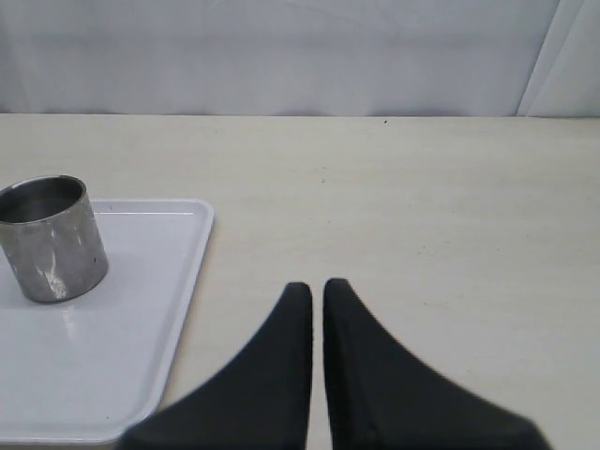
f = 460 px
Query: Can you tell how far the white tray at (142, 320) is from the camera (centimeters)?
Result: It's roughly 36.3 cm from the lens.
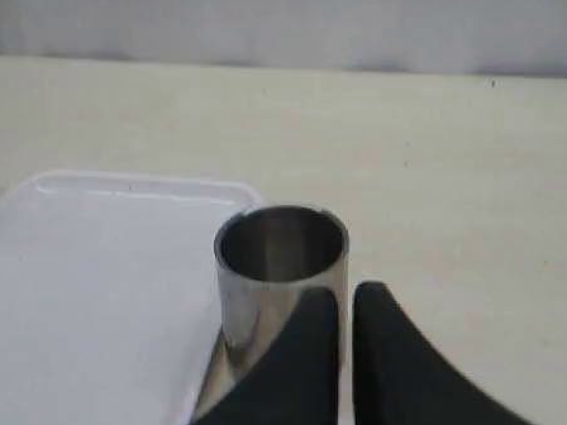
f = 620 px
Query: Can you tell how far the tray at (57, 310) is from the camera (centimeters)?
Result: It's roughly 39.7 cm from the lens.
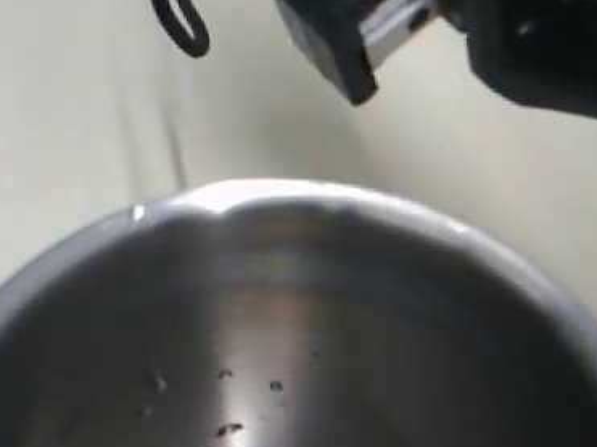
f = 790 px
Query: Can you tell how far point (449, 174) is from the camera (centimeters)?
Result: It's roughly 27.6 cm from the lens.
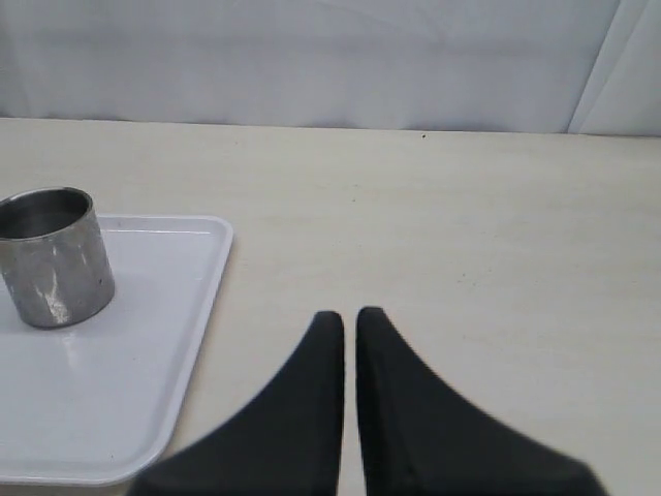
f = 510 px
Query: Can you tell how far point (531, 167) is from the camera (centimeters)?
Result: It's roughly 62.5 cm from the lens.
